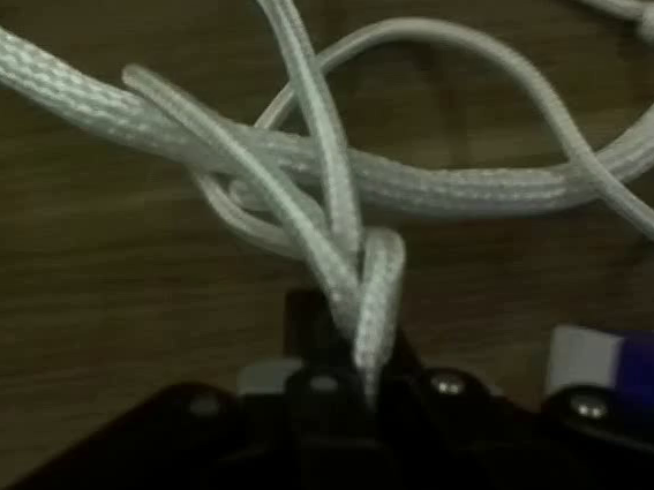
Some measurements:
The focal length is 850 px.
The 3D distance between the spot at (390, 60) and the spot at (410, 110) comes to 1.8 cm.
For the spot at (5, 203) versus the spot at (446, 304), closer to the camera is the spot at (5, 203).
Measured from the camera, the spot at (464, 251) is 30.5 cm away.
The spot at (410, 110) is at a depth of 29.6 cm.
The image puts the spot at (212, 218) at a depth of 28.0 cm.
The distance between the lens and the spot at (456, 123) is 30.1 cm.
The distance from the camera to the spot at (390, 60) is 29.2 cm.
